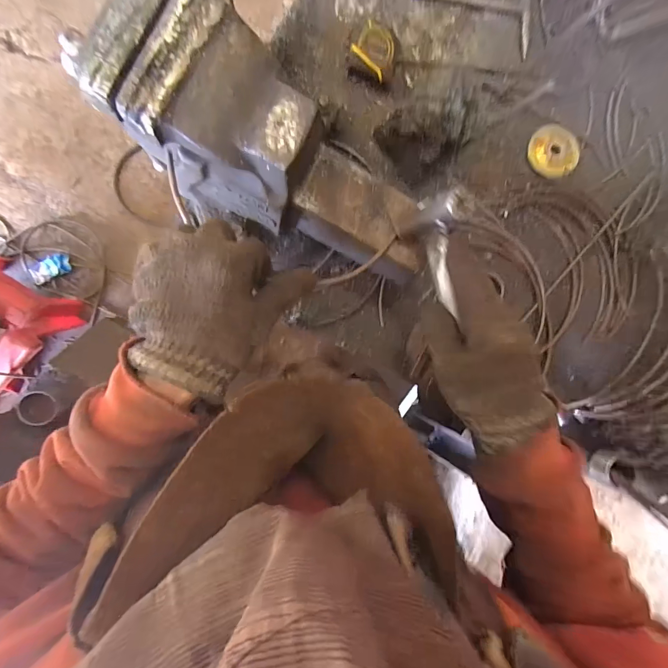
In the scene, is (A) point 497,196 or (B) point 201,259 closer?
(B) point 201,259

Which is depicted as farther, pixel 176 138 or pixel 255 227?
pixel 255 227

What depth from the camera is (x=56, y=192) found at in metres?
1.157

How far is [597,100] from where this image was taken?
50.9 cm

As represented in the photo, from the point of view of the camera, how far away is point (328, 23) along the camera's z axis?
45.6cm

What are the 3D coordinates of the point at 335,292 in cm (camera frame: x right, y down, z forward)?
(0.2, -5.4, 47.4)

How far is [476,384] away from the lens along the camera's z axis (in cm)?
28.9

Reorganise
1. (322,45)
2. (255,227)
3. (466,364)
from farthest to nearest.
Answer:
1. (322,45)
2. (255,227)
3. (466,364)

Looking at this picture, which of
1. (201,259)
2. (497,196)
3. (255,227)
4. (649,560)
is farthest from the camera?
(649,560)

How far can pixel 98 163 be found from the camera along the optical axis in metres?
1.181

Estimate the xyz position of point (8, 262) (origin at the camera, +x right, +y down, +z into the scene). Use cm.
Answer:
(-101.6, -22.2, 112.0)

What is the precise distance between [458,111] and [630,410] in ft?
1.367

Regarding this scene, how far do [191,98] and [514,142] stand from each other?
0.439 m

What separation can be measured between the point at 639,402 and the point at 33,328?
4.193ft

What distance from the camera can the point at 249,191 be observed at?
31.8cm

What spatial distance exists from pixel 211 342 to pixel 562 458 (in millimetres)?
294

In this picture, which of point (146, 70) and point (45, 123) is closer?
point (146, 70)

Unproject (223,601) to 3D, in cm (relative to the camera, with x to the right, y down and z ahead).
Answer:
(-4.3, 10.4, 14.0)

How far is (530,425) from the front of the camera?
27.7 cm

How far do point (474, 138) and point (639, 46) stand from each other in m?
0.259

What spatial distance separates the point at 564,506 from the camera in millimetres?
278

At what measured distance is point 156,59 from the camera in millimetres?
242

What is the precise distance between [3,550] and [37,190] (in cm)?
131.9
